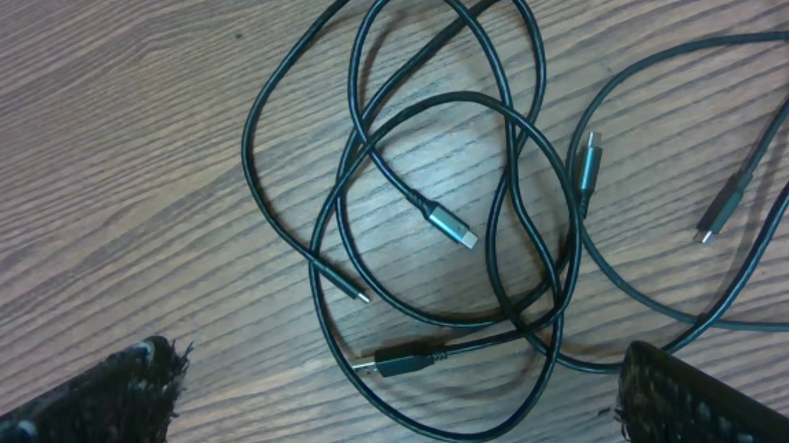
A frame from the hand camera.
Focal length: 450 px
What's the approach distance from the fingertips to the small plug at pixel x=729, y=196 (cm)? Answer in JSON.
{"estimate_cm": 12.7}
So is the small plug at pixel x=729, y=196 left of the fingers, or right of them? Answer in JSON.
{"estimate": "right"}
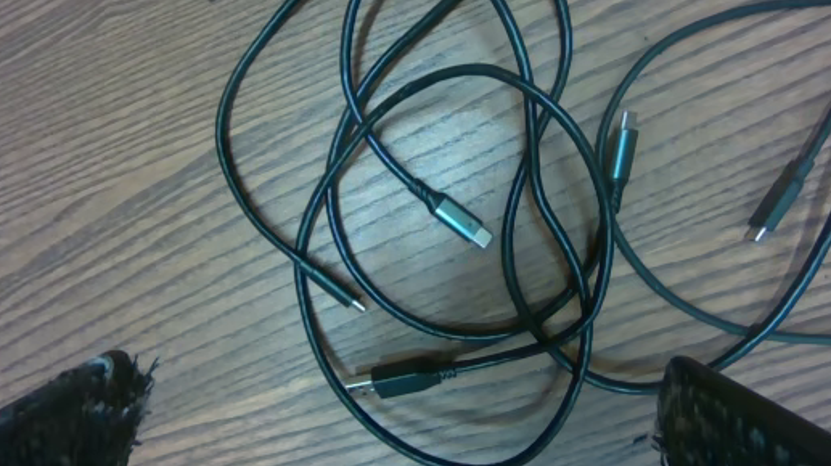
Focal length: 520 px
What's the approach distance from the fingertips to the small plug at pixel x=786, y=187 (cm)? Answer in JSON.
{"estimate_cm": 12.7}
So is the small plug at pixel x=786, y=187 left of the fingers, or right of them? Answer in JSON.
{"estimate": "right"}
